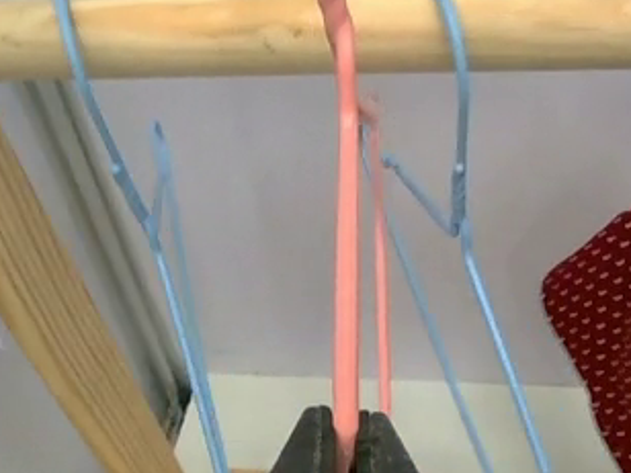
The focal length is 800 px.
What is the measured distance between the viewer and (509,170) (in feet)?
2.13

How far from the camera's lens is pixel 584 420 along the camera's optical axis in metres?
0.78

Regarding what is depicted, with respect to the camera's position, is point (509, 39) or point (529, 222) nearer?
point (509, 39)

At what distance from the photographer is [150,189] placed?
0.73 m

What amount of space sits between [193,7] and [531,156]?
1.391ft

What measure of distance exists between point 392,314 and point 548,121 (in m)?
0.26

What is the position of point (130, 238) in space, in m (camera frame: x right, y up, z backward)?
(-0.172, -0.003, -0.762)

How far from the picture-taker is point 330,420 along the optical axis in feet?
0.43

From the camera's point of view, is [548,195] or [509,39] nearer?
[509,39]

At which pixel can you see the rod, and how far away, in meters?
(568, 19), 0.238 meters

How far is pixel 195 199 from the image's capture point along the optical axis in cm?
72.9

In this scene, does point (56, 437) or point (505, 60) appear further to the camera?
point (56, 437)

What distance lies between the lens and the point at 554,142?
2.041ft

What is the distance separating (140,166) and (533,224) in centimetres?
34.3

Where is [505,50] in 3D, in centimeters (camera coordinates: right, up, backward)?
(5.8, 5.6, -24.6)

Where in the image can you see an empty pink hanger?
(347,211)

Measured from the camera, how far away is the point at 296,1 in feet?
0.84

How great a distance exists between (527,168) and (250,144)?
0.744ft

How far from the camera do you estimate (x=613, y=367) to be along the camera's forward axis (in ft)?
1.64
